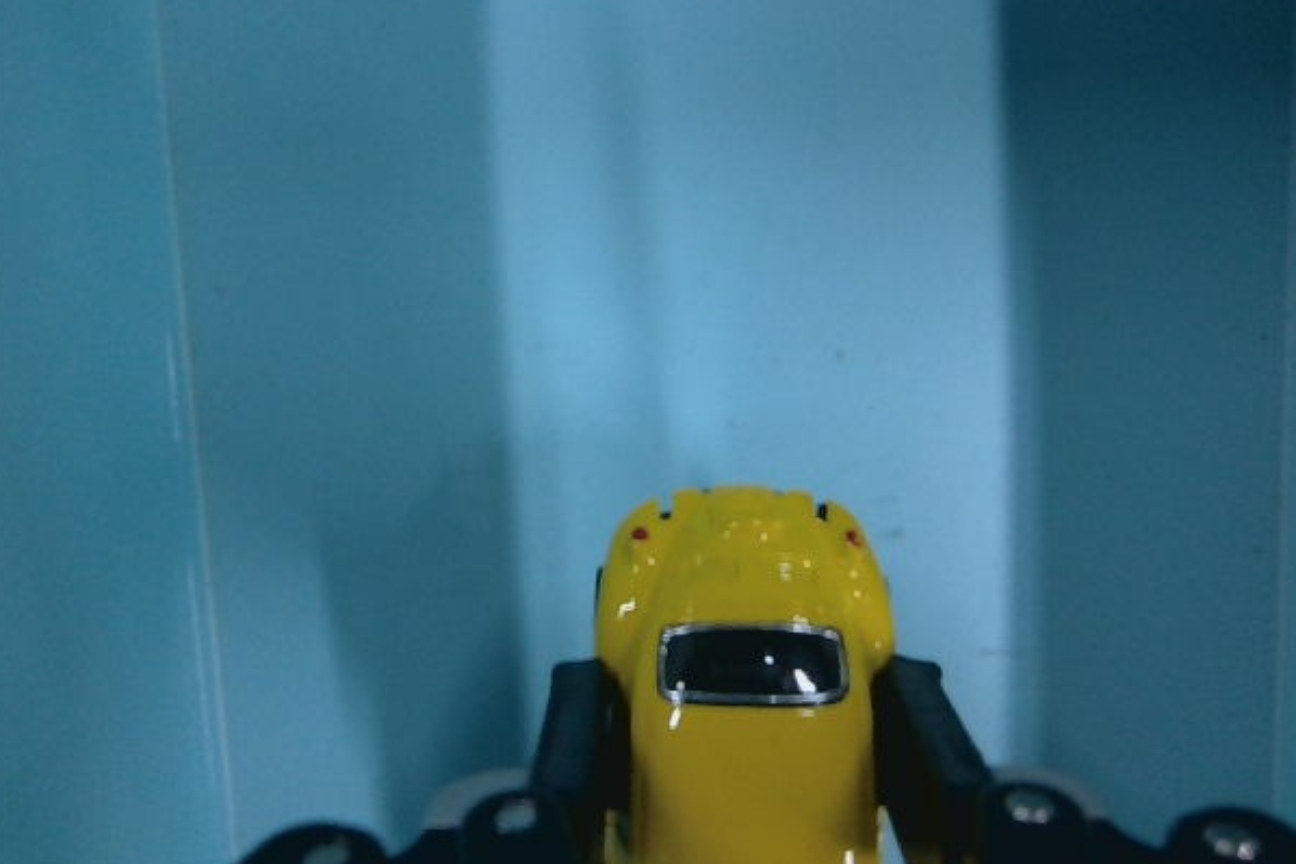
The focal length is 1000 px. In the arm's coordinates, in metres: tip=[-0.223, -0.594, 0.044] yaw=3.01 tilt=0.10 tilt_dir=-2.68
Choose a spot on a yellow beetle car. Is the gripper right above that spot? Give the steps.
Yellow beetle car: pixel (742, 605)
Where the gripper would land: (744, 726)
Offset right in the picture: about -0.002 m
Offset up in the picture: about 0.025 m
Picture right, in the arm's axes = (cos(yaw), sin(yaw)) = (cos(3.01), sin(3.01)) = (-0.991, 0.131)
Picture up, in the arm's axes = (-sin(yaw), cos(yaw)) = (-0.131, -0.991)
Move = offset right * picture right + offset up * picture up = -0.002 * (-0.991, 0.131) + 0.025 * (-0.131, -0.991) = (-0.001, -0.025) m
Target = tip + move = (-0.223, -0.594) + (-0.001, -0.025) = (-0.224, -0.619) m
Length of the move = sqrt((-0.001)^2 + (-0.025)^2) = 0.025 m
Lined up (within 0.02 m)? 0.025 >= 0.02, so no
